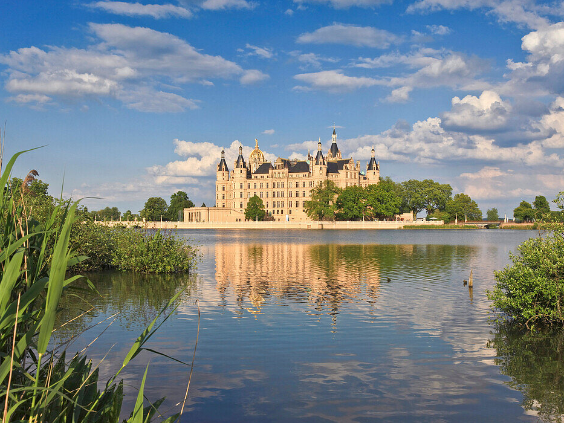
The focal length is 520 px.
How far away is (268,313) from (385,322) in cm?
344

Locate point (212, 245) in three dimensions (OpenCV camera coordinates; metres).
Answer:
(-7.23, 3.51, 54.81)

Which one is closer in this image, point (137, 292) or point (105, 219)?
point (137, 292)

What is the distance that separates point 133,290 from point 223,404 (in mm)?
11756

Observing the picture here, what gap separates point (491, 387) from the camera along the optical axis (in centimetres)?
900

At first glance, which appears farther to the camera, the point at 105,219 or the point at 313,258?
the point at 313,258

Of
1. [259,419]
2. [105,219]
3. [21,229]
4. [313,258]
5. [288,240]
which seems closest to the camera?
[21,229]

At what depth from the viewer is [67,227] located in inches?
126

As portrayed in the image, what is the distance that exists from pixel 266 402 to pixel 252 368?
172 cm

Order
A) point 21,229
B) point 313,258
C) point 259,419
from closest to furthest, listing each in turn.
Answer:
1. point 21,229
2. point 259,419
3. point 313,258

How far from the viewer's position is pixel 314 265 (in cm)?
3104

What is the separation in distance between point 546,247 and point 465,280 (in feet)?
35.0

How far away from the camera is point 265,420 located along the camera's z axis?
7.68m

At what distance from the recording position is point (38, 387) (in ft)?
11.4

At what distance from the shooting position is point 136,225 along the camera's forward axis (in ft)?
85.0

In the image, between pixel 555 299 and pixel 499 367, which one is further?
pixel 555 299

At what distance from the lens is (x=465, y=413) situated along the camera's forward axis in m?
7.90

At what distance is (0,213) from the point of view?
12.7 feet

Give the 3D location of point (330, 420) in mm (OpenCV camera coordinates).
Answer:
(723, 3087, 7669)

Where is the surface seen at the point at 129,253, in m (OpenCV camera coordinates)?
(-7.14, 1.97, 24.72)

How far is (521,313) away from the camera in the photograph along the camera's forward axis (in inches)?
533

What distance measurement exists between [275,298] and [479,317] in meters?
6.87

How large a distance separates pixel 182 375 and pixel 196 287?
1106 cm
